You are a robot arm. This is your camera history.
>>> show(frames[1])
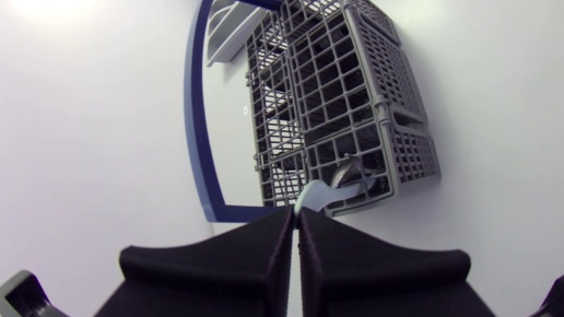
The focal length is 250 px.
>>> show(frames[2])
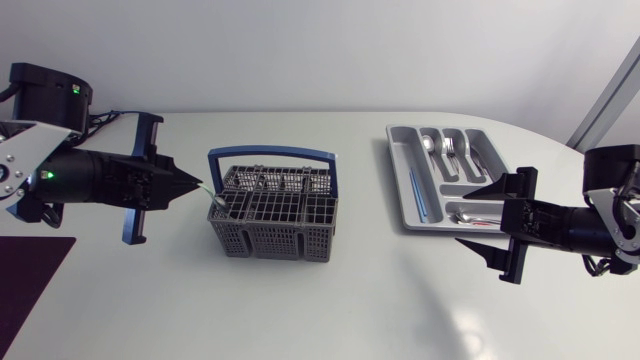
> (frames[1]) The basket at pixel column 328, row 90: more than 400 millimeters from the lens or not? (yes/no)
No
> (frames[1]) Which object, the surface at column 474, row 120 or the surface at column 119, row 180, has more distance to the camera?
The surface at column 119, row 180
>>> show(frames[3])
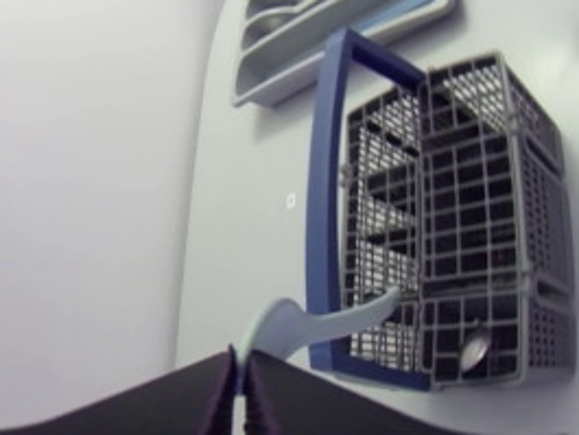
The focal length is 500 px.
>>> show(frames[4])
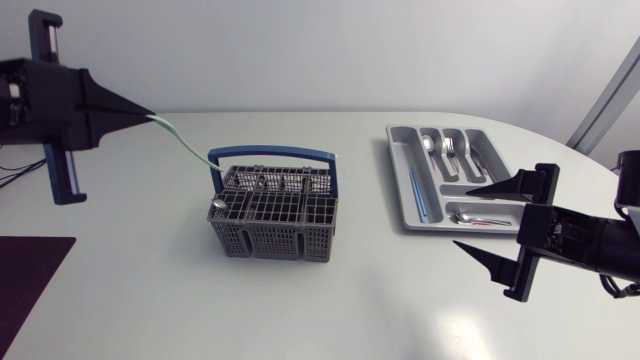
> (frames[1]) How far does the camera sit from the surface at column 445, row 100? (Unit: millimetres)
211 millimeters
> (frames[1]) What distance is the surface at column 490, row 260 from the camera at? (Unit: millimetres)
165 millimeters
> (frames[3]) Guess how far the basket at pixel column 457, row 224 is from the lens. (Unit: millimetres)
309 millimeters
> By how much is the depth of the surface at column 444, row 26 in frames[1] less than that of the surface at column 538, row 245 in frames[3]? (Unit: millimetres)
89 millimeters
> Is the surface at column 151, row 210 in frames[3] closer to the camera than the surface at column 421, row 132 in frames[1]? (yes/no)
No
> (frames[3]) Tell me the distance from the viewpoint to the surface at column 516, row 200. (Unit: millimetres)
276 millimeters
